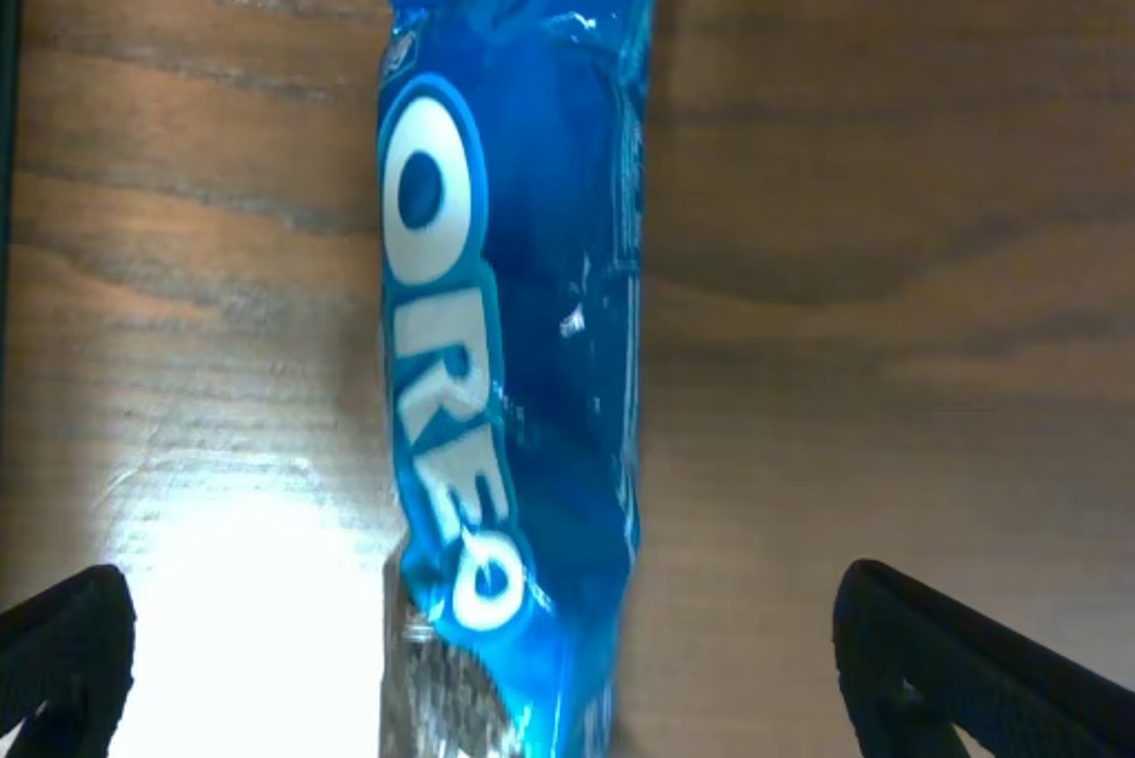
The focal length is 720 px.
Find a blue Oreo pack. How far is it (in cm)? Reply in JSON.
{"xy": [516, 52], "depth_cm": 10.3}
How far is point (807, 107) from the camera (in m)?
0.145
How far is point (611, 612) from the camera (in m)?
0.118
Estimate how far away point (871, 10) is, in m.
0.143
